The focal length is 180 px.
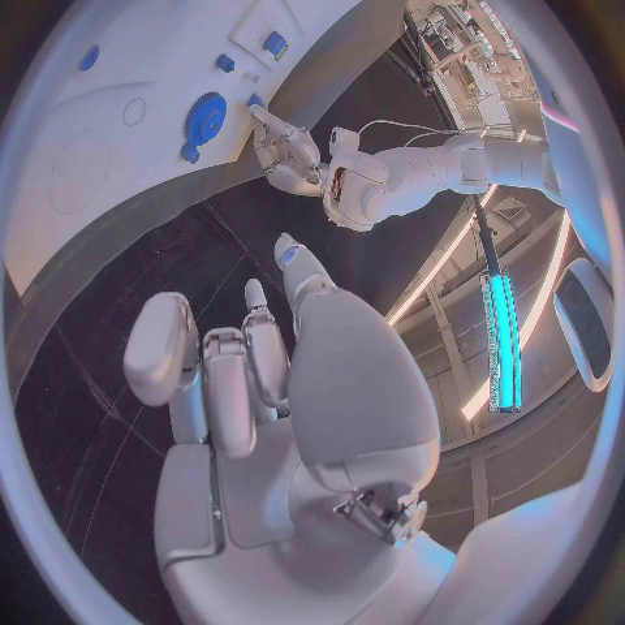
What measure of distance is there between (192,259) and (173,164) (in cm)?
52.0

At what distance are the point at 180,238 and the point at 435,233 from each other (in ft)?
5.424

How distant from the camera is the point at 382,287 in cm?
128.5

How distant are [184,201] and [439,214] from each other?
5.199ft

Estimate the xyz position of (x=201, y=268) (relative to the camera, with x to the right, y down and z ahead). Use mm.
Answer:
(-438, -144, 646)

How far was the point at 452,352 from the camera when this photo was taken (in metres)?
1.836

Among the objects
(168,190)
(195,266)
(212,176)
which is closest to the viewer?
(168,190)

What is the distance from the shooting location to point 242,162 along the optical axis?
347mm

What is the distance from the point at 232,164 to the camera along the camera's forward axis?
31.6cm

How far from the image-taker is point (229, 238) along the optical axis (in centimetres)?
72.3

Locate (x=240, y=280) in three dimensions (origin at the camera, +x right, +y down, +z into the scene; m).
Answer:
(-0.313, -0.119, 0.790)

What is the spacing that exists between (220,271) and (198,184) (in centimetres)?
50.3

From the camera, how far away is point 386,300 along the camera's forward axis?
1.347 meters

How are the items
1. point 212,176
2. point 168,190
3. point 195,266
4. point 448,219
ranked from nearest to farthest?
point 168,190, point 212,176, point 195,266, point 448,219

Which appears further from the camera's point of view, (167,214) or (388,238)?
(388,238)

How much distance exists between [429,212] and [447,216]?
0.232 m

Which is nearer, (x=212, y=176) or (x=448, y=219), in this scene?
(x=212, y=176)

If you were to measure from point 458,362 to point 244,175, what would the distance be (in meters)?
2.601

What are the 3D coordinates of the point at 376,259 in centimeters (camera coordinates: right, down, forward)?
(50.3, -30.1, 118.1)

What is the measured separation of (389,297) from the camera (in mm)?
1338

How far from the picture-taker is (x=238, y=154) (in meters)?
0.302

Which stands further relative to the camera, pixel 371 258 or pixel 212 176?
pixel 371 258

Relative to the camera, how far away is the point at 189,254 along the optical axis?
59.1 centimetres
